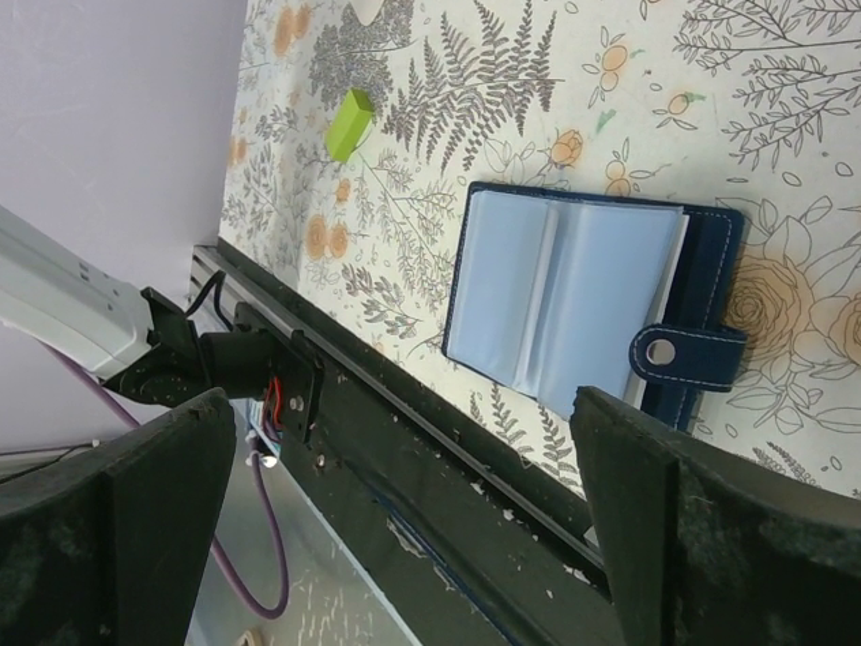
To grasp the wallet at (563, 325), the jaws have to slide right.
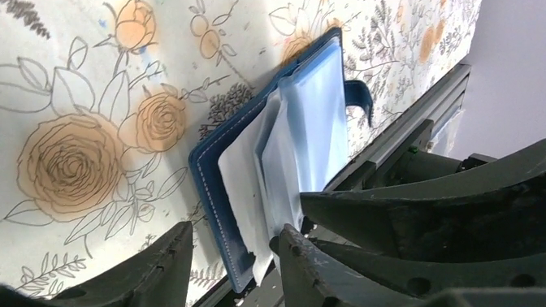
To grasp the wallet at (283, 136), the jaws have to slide right.
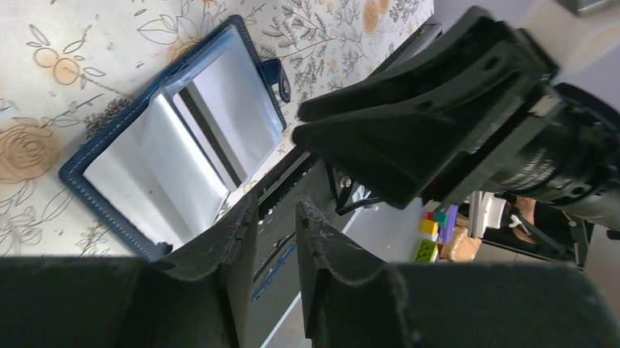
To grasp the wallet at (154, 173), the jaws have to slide left.
